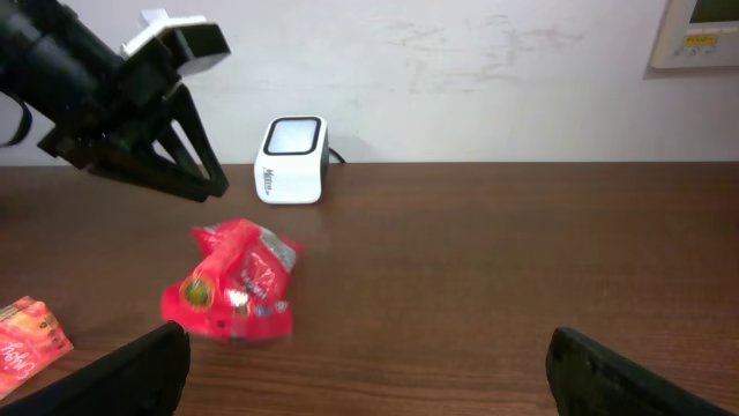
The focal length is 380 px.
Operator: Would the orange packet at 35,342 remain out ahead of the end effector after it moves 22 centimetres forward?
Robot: no
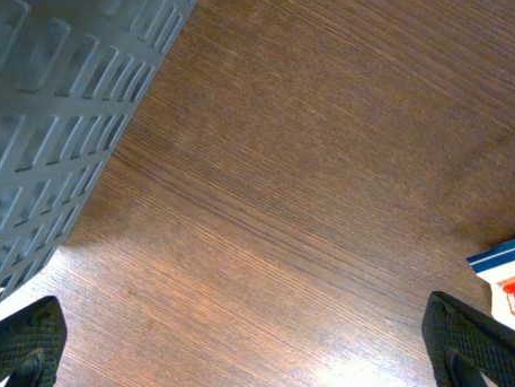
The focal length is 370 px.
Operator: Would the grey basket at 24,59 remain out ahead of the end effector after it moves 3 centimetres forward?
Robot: yes
